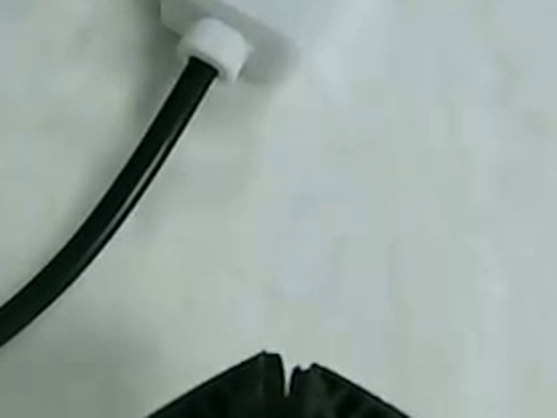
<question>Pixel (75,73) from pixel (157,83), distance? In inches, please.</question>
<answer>0.6 inches or so.</answer>
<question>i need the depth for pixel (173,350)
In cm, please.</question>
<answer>Approximately 15.6 centimeters.</answer>
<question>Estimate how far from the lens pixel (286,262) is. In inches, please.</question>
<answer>Its depth is about 6.5 inches.</answer>
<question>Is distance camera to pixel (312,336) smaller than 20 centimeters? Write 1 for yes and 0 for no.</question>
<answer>1</answer>
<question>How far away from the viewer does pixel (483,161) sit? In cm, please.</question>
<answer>That's 17.9 centimeters.</answer>
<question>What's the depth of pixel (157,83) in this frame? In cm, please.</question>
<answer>Looks like 16.9 centimeters.</answer>
